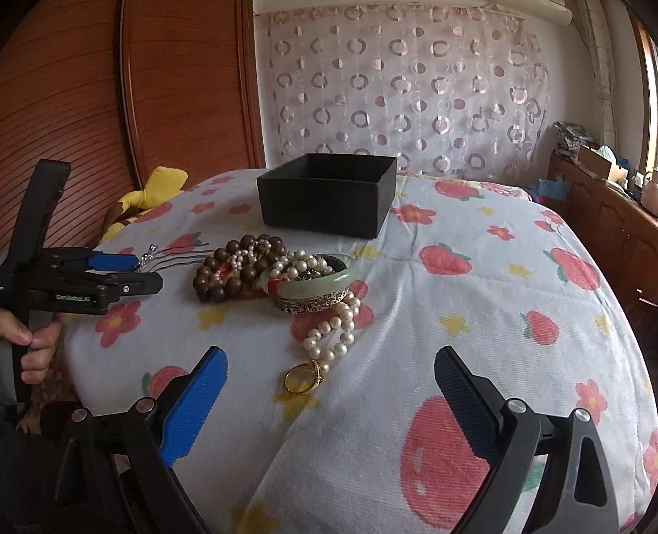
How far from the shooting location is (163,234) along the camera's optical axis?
304 mm

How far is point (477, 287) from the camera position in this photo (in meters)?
0.188

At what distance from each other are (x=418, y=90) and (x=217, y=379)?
217.2cm

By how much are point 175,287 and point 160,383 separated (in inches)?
4.00

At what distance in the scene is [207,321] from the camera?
0.575ft

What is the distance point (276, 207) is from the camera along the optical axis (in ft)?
0.880

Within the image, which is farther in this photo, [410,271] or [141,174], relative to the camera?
[141,174]

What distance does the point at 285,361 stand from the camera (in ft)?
0.481

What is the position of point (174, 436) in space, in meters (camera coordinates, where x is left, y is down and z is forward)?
(0.046, 0.049, 0.057)

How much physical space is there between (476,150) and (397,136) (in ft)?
2.109

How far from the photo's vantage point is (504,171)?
1.681m

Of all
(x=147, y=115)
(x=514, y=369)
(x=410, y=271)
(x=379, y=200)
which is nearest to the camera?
(x=514, y=369)

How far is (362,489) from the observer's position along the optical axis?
0.085 m

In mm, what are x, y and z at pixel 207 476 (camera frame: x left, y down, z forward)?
(58, 98, 87)

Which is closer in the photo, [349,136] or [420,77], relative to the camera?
[420,77]

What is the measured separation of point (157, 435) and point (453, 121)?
2.214 metres

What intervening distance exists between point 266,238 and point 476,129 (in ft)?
6.814

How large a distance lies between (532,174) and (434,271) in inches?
86.48

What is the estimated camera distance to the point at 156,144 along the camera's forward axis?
76.5 cm

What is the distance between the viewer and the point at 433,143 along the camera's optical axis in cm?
181.4

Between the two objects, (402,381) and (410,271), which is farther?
(410,271)

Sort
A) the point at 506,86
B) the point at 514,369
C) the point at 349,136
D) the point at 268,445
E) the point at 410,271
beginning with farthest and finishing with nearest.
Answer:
the point at 349,136 → the point at 506,86 → the point at 410,271 → the point at 514,369 → the point at 268,445

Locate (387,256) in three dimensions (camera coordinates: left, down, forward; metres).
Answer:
(-0.051, -0.009, 0.230)
